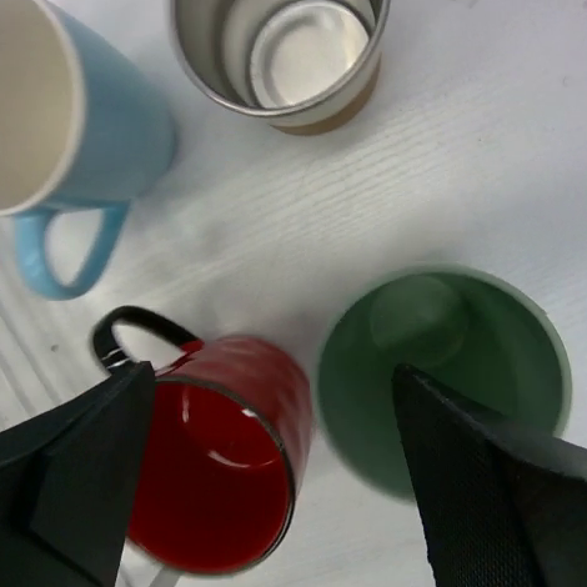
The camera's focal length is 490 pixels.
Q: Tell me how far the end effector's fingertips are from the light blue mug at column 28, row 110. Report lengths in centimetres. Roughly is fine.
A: 13
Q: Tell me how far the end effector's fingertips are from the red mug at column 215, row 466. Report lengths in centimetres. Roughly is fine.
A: 15
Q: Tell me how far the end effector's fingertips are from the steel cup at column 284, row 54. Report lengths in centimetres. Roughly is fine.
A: 16
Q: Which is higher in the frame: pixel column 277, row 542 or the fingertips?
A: the fingertips
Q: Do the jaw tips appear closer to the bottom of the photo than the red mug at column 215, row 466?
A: no
